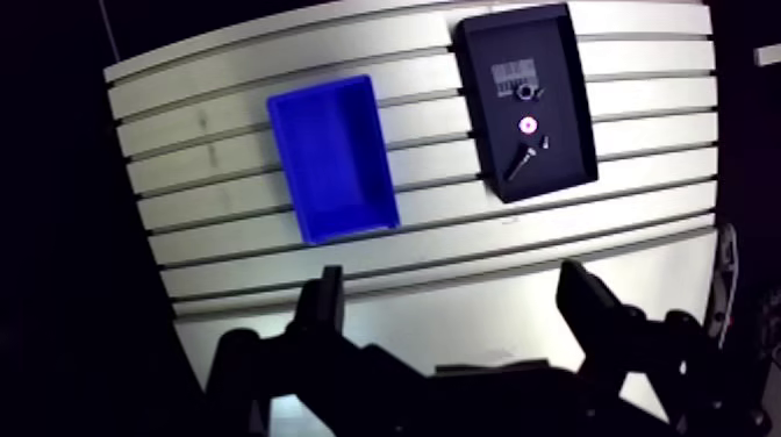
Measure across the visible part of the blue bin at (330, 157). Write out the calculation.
Physical size ≈ 10.3 cm
Opposite edges: (284, 171), (386, 149)
Apparent size = √((386 - 284)² + (171 - 149)²) = 104 px
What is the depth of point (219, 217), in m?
0.531
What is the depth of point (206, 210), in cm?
52.2
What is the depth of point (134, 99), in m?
0.476
